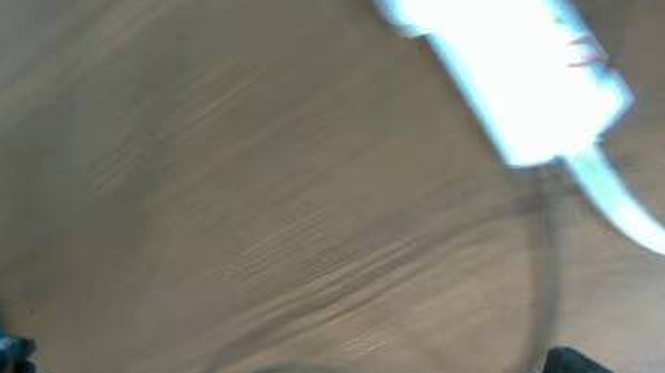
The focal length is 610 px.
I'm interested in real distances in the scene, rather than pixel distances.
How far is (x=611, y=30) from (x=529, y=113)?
78mm

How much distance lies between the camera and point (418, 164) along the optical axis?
40.5cm

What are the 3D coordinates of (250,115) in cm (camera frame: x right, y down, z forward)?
(-6.1, -5.3, 44.4)

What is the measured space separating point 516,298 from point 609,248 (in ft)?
0.201

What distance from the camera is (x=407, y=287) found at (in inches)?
15.67

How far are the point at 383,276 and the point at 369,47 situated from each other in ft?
0.514

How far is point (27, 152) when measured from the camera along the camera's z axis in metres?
0.499

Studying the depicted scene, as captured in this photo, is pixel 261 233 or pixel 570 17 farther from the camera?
pixel 261 233

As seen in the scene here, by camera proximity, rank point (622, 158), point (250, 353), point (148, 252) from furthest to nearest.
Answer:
1. point (148, 252)
2. point (250, 353)
3. point (622, 158)

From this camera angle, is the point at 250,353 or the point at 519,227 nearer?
the point at 519,227

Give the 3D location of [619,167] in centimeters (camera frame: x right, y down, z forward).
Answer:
(16.9, -1.2, 37.1)

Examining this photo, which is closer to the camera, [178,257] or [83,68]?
[178,257]

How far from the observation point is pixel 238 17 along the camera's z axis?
0.457 metres

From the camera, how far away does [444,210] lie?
397 mm

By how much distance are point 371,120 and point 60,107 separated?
26.8 cm

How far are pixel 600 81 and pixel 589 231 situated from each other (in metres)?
0.091

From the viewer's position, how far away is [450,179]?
15.68 inches

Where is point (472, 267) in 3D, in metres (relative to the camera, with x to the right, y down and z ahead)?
(0.086, 0.049, 0.388)

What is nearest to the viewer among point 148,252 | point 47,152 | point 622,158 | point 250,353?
point 622,158

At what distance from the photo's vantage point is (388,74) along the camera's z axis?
418mm

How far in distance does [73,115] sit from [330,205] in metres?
0.236

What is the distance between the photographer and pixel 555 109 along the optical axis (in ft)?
1.192

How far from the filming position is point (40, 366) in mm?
469
